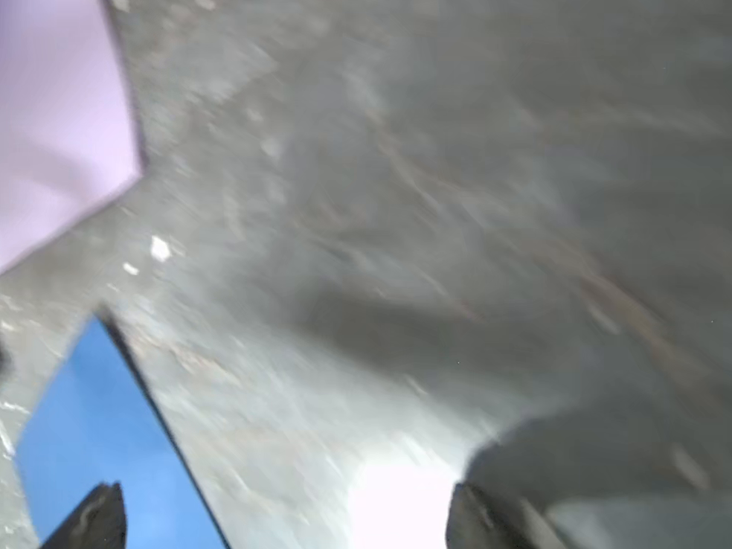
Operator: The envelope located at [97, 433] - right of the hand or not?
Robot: Nope
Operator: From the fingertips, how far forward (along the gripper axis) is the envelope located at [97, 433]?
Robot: About 0.062m
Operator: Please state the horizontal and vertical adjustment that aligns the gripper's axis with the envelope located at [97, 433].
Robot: Left 0.069m; down 0.051m
